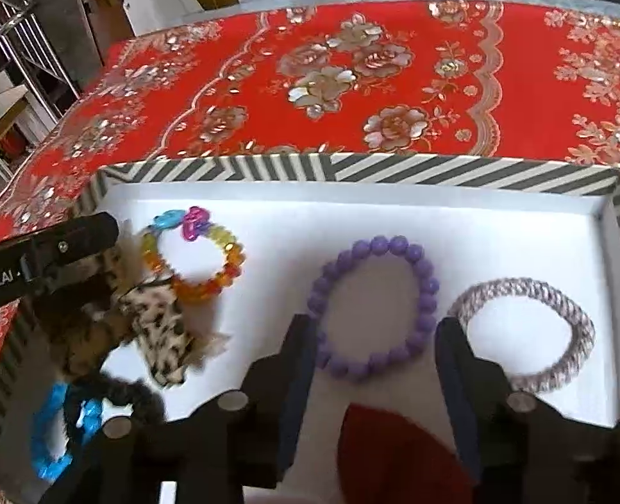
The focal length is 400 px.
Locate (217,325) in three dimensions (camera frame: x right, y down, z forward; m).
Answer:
(-0.048, 0.038, 0.196)

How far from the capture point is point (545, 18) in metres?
0.284

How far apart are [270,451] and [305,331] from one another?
0.045 m

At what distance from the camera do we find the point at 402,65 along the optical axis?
289 mm

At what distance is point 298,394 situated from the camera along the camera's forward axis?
91 mm

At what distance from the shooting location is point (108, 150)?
0.351 metres

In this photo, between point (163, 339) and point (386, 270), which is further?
point (386, 270)

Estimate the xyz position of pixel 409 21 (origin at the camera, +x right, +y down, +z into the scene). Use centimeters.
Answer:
(9.2, -22.8, 33.1)

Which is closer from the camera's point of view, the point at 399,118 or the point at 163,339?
the point at 163,339

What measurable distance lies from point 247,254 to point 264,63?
232 mm

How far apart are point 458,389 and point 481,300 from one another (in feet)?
0.286

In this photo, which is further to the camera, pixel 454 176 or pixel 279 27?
pixel 279 27

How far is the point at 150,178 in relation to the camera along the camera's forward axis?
24.9 centimetres

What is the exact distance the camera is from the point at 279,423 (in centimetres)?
7.6

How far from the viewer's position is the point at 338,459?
141 mm

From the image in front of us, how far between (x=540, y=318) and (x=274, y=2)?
530 mm

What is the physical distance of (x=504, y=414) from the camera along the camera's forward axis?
0.071m

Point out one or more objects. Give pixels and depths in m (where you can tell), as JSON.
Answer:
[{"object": "leopard-print scrunchie", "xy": [159, 333], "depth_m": 0.165}, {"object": "purple bead bracelet", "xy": [374, 315]}, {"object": "multicolour bead bracelet", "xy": [197, 259]}, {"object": "grey braided ring", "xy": [524, 333]}, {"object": "blue bracelet", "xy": [53, 429]}]
